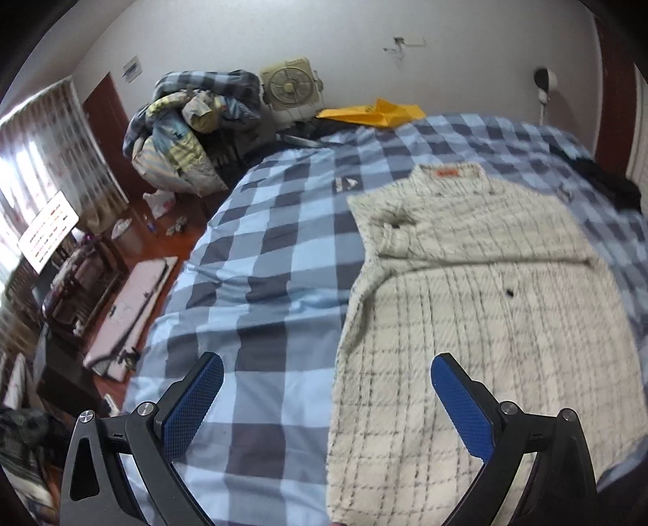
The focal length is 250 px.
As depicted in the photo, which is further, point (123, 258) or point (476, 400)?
point (123, 258)

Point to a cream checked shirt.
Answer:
[478, 308]

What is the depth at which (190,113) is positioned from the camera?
104.9 cm

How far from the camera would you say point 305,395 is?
1.039ft

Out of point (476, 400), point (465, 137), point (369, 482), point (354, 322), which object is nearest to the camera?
point (476, 400)

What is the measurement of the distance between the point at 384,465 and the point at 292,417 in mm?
139

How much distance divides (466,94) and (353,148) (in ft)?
5.901

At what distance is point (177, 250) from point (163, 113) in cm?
101.3

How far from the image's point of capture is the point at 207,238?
2.064 ft

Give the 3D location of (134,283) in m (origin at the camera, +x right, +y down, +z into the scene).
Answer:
(-1.431, 0.028, 1.433)

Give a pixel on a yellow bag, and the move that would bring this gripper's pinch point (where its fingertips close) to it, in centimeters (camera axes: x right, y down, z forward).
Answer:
(373, 113), offset (18.0, -70.3, 70.1)

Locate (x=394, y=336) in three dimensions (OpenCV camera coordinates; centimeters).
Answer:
(9.3, 7.9, 33.7)

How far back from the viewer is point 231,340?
0.388 meters

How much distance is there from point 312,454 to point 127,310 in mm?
1640

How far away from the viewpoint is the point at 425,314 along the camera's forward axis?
1.133 feet

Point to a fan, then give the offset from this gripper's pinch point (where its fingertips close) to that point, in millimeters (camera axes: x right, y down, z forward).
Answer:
(290, 87), offset (-303, -1561, 1400)

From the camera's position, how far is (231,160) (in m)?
1.748

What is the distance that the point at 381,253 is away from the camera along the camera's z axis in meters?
0.427

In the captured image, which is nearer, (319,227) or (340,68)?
(319,227)

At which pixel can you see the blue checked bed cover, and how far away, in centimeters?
(276, 251), 52.5 centimeters

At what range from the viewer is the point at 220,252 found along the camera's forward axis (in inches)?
22.50
